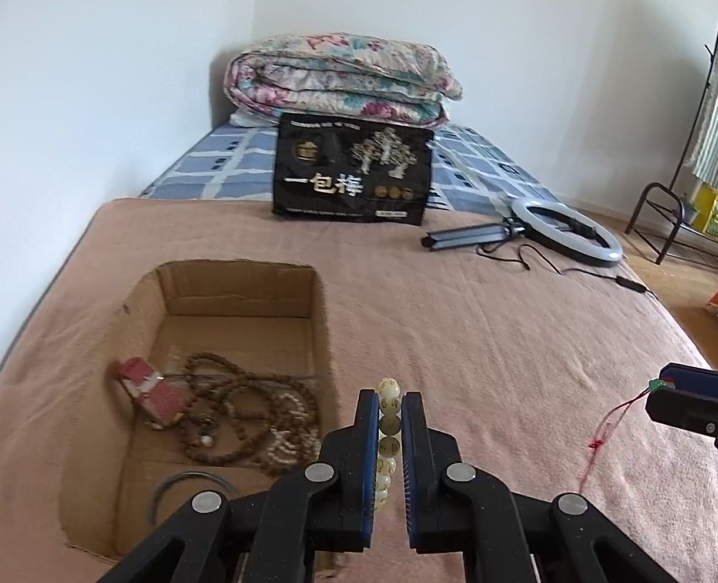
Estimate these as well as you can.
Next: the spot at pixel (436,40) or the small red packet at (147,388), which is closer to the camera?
small red packet at (147,388)
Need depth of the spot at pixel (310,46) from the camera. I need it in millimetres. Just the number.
883
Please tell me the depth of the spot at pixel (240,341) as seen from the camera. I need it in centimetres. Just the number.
32.1
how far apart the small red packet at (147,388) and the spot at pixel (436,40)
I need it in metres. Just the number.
1.637
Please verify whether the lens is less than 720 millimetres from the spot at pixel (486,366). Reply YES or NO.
YES.
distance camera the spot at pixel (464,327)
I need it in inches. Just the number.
15.0
